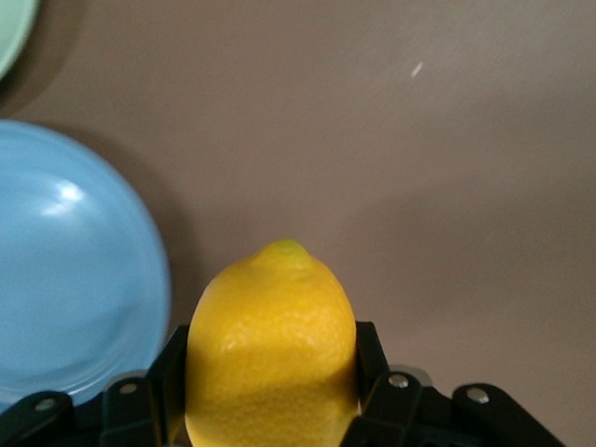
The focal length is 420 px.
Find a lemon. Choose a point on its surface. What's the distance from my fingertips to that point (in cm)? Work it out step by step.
Where the fingertips would meet: at (274, 341), depth ≈ 16.4 cm
Lemon: at (272, 347), depth ≈ 12.3 cm
Ahead = object depth - fingertip depth = 12.3 - 16.4 = -4.1 cm
Right of the fingertips ≈ 0.2 cm
Down from the fingertips ≈ -1.3 cm
Straight-line distance = √(ahead² + right² + down²) = √((-4.1)² + 0.2² + (-1.3)²) = 4.3 cm
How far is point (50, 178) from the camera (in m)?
0.244
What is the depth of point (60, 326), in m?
0.261
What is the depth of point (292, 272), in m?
0.136
